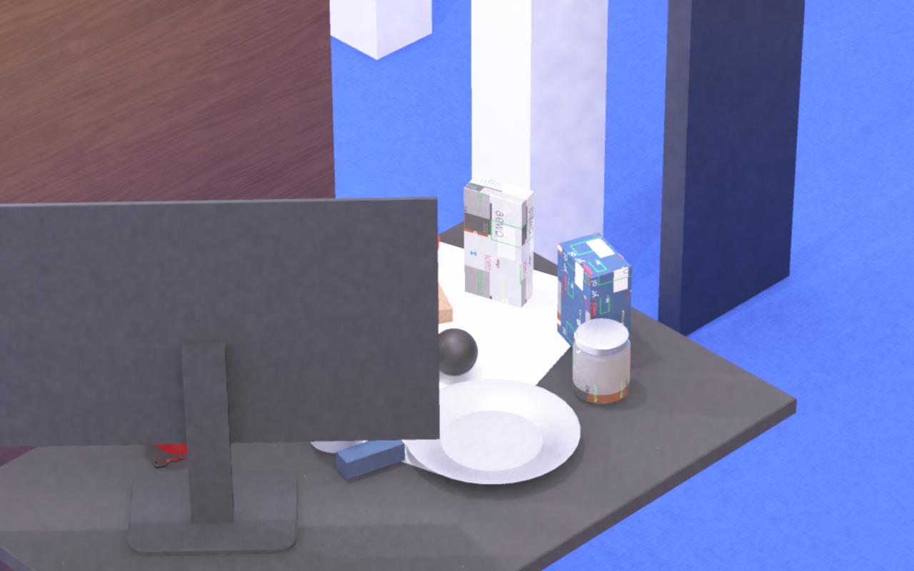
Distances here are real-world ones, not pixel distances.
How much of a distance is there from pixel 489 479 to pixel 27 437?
2.005ft

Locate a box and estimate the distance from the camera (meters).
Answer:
[591,285], 4.821 meters

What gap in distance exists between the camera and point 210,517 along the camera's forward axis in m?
4.59

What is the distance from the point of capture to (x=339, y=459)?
4.69 m

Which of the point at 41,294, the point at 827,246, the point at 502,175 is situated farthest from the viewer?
the point at 827,246

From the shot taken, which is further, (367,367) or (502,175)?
(502,175)

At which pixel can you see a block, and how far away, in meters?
(369, 457), 4.687 meters

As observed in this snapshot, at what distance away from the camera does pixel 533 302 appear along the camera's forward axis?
5032 millimetres

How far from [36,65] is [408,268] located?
30.65 inches

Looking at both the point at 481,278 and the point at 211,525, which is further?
the point at 481,278

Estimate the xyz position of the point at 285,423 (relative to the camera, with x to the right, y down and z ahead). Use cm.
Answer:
(-22.2, 17.8, 454.3)

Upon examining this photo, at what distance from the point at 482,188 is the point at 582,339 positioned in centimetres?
29.9

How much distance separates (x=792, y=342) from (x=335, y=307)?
1976 millimetres

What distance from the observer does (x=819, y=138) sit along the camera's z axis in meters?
6.84

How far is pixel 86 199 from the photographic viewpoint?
5.09 meters

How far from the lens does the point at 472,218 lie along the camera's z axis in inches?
195.93

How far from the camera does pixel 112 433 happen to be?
14.916 feet

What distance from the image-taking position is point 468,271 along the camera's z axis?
16.506ft

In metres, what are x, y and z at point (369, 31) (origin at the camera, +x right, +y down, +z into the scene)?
(-0.176, -0.510, 7.074)
